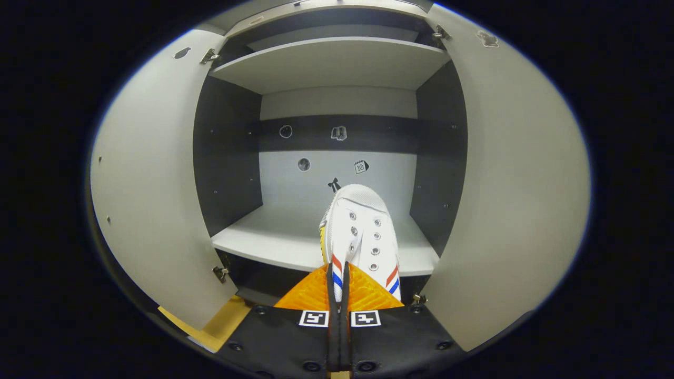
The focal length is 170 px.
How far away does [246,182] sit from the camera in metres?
0.457

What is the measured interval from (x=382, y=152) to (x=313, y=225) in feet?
0.994

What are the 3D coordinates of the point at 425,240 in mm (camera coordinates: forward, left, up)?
(329, -198, -122)

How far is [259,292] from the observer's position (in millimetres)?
346

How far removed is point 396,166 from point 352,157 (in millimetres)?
137

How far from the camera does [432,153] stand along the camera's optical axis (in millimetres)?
334

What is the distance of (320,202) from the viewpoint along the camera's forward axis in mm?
531

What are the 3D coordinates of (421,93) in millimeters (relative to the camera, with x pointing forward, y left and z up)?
(346, -235, 318)

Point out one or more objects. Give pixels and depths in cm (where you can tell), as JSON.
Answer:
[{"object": "shoe cabinet", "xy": [337, 100], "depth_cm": 43.4}, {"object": "wooden table", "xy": [221, 323]}, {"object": "white shoe", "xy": [358, 231]}]

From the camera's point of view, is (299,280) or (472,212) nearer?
(472,212)

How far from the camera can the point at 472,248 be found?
0.146m

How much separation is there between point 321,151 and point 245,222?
1.057ft

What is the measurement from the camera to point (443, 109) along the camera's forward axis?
24.7 cm

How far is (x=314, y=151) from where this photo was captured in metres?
0.486

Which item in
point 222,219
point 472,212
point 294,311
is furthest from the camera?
point 222,219

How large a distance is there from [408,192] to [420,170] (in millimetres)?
98

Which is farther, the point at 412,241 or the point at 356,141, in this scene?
the point at 356,141

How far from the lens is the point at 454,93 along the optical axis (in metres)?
0.185
